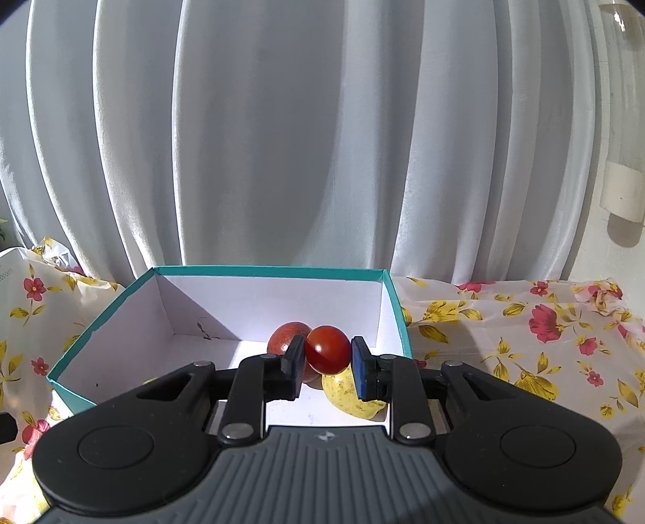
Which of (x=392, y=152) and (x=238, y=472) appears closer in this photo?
(x=238, y=472)

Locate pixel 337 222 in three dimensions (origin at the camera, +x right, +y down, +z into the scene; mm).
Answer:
(17, -75, 461)

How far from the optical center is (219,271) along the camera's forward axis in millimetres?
332

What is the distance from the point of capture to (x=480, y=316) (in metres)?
0.400

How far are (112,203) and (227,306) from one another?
253mm

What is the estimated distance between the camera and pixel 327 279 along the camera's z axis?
324 millimetres

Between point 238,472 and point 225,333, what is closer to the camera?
point 238,472

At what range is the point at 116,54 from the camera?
10.09 inches

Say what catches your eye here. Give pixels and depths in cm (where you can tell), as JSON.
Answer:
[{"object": "teal box", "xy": [226, 272], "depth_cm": 33.2}, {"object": "yellow-green fruit", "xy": [347, 393], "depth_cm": 25.1}, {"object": "small red tomato", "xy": [327, 349], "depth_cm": 12.7}, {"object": "white tube", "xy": [623, 194]}, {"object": "dark red fruit", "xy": [286, 337]}]

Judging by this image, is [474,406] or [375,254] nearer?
[474,406]

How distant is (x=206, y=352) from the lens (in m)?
0.356

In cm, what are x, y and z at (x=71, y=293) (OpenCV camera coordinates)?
(-40.1, 3.4, 34.7)

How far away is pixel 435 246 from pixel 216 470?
0.478 m

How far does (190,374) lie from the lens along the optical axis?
0.264 ft

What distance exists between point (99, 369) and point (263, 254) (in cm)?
30.4

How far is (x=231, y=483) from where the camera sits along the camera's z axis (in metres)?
0.041

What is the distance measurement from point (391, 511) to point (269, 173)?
42.5 centimetres

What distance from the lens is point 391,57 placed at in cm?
33.3
